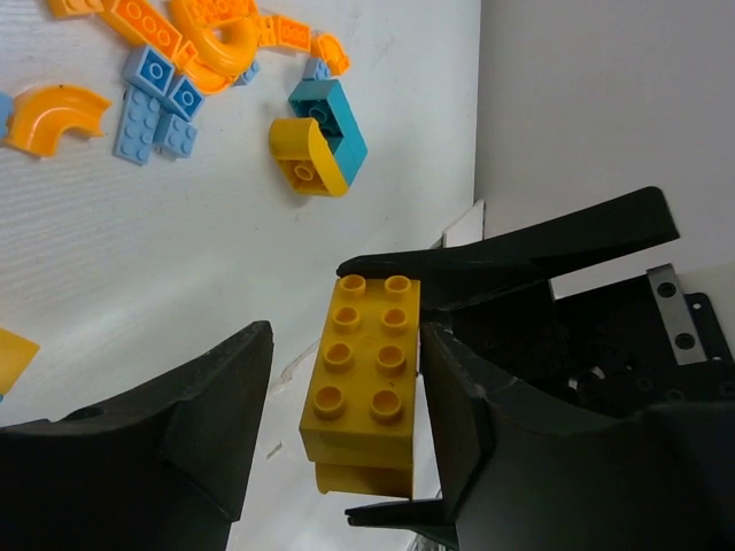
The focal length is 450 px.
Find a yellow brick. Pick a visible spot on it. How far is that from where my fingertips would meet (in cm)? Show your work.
Where the fingertips would meet: at (352, 330), depth ~ 14.9 cm
Yellow brick: at (358, 410), depth ~ 12.6 cm
Ahead = object depth - fingertip depth = 12.6 - 14.9 = -2.3 cm
Right of the fingertips ~ 0.3 cm
Down from the fingertips ~ 2.0 cm
Distance = sqrt(ahead**2 + right**2 + down**2) = sqrt((-2.3)**2 + 0.3**2 + 2.0**2) = 3.1 cm
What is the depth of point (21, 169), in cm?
17.2
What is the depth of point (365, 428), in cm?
12.3
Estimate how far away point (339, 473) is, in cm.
13.7
